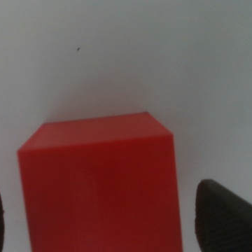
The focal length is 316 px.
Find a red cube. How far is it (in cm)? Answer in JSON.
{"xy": [99, 185], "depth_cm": 10.7}
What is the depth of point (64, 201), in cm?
10.8
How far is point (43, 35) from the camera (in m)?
0.152
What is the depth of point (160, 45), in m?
0.151
